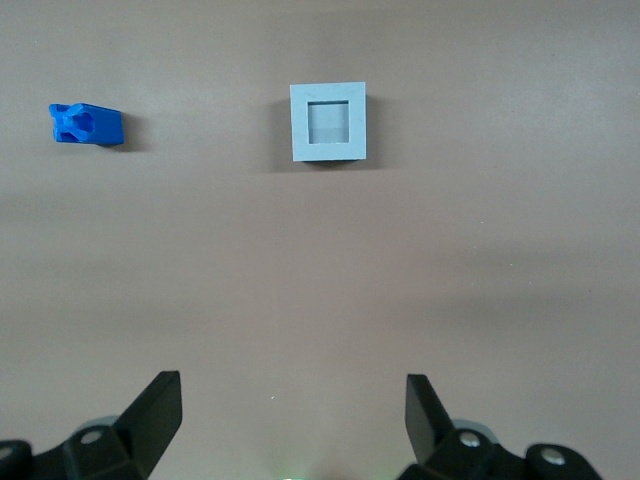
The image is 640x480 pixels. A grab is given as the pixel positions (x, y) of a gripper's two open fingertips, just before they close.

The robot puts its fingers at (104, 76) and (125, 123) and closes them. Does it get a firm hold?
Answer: No

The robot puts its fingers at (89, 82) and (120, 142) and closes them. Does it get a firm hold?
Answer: No

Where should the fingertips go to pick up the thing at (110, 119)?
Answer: [[73, 155], [90, 93]]

